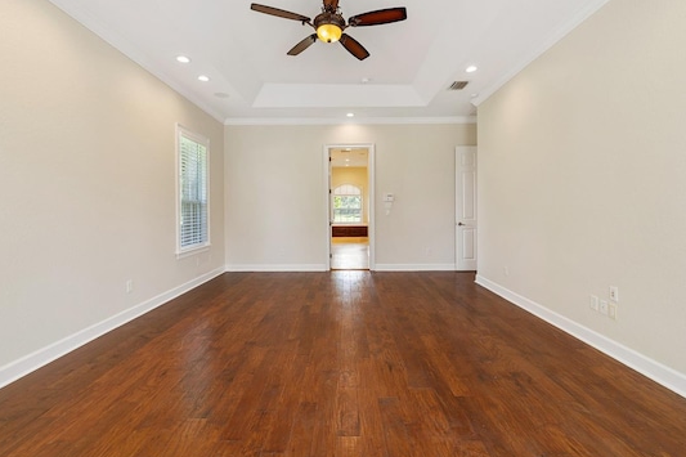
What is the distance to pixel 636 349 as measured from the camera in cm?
228

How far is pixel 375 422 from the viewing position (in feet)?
5.76

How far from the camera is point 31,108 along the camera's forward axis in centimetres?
226

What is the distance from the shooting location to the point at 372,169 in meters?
5.80

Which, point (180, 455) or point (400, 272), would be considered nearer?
point (180, 455)

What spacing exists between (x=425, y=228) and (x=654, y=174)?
153 inches

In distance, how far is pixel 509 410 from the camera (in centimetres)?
185

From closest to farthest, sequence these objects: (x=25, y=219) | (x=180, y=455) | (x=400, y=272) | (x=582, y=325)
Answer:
(x=180, y=455) < (x=25, y=219) < (x=582, y=325) < (x=400, y=272)

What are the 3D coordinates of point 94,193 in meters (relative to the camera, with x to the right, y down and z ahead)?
(-2.25, -0.32, 2.85)

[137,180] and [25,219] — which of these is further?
[137,180]

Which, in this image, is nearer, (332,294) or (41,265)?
(41,265)

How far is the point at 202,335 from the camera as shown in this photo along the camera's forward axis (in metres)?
2.98

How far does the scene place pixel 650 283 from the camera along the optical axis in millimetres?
2150

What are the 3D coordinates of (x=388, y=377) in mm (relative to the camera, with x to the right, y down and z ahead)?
(309, 1014, 2211)

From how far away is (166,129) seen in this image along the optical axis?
3.95 metres

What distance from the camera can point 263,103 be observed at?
5096 mm

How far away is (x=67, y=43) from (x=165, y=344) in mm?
2624

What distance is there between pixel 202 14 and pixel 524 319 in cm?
433

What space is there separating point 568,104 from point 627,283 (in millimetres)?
1616

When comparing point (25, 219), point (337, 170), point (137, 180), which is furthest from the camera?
point (337, 170)

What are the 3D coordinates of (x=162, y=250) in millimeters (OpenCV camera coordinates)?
(-2244, 258, 3955)

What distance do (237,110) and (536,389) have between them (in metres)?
5.37

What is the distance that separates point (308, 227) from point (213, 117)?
2543 millimetres
